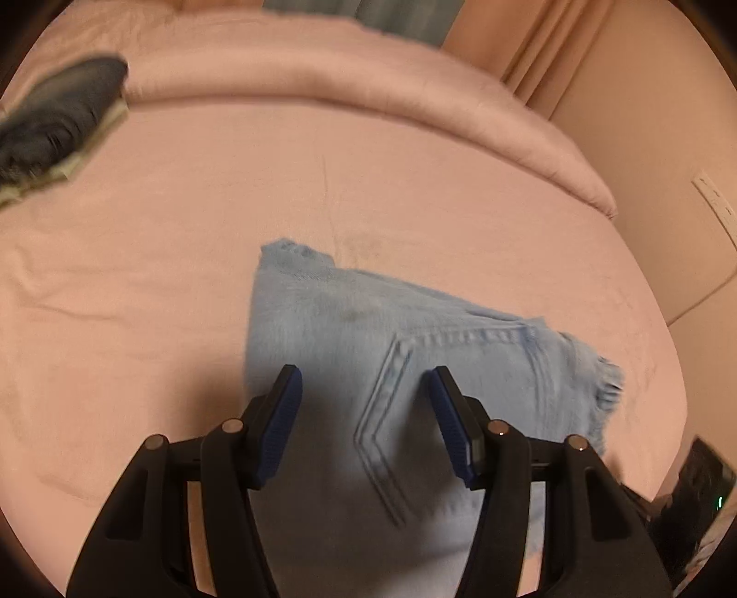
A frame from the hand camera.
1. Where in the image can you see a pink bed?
(185, 231)
